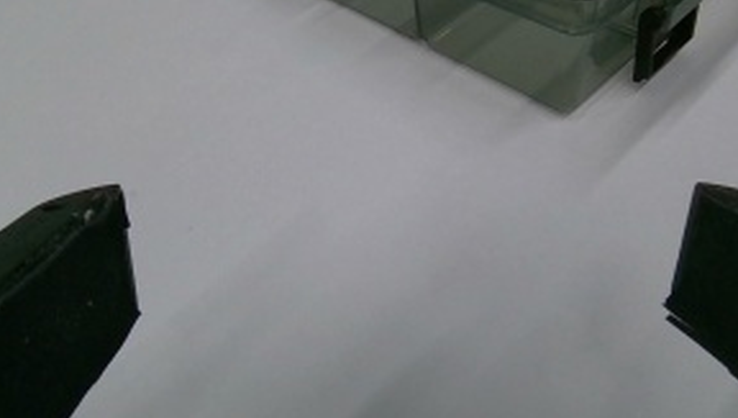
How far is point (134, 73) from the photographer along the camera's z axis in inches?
8.95

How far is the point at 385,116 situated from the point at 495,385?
0.096 meters

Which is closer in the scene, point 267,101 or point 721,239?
point 721,239

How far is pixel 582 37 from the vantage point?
0.150 meters

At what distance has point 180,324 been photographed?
0.494 ft

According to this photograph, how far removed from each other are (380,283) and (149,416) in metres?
0.066

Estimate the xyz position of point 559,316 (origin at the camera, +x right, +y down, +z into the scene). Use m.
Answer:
(0.046, 0.026, 0.135)

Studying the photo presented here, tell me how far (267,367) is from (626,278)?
3.62 inches

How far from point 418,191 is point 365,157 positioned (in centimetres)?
2.3

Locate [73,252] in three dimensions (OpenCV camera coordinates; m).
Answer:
(-0.040, 0.006, 0.074)

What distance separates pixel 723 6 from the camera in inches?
7.73

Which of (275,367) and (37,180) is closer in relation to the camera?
(275,367)

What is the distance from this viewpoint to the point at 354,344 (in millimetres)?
139

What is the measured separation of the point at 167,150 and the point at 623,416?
0.161 meters

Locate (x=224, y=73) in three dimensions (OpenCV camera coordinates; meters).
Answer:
(-0.057, -0.053, 0.218)

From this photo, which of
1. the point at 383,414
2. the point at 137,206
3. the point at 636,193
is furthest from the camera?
the point at 137,206

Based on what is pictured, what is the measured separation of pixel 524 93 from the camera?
0.184 m

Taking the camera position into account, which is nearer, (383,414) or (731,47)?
(383,414)

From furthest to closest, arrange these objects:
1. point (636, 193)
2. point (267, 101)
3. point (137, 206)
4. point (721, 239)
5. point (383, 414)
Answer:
point (267, 101), point (137, 206), point (636, 193), point (383, 414), point (721, 239)

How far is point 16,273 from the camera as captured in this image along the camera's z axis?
6.5cm

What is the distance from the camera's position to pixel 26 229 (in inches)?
2.95

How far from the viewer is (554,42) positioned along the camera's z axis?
15.8cm
